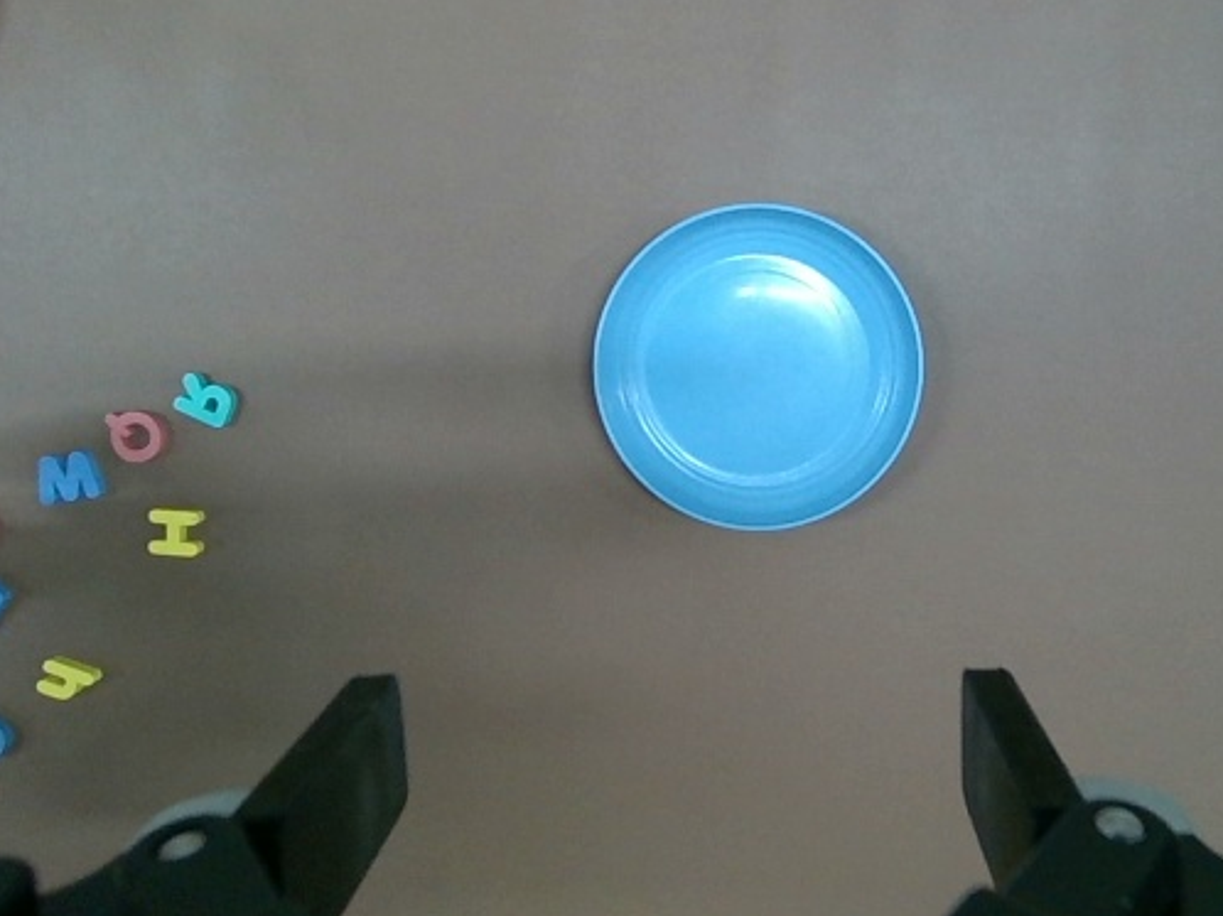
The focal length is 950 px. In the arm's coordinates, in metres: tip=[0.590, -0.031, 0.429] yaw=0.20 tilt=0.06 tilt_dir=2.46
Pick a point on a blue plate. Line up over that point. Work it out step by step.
Blue plate: at (760, 340)
Spot straight below the gripper: (748, 385)
Error right in the image ≈ 0.007 m
Error up in the image ≈ 0.028 m
Image right, in the arm's axes = (cos(yaw), sin(yaw)) = (cos(0.20), sin(0.20)) = (0.980, 0.199)
Image up, in the arm's axes = (-sin(yaw), cos(yaw)) = (-0.199, 0.980)
Move = error right * image right + error up * image up = 0.007 * (0.980, 0.199) + 0.028 * (-0.199, 0.980) = (0.001, 0.029) m
Target = tip + move = (0.590, -0.031) + (0.001, 0.029) = (0.591, -0.002) m
Distance to move = sqrt(0.001^2 + 0.029^2) = 0.029 m
Lined up already (within 0.02 m)? 0.029 >= 0.02, so no
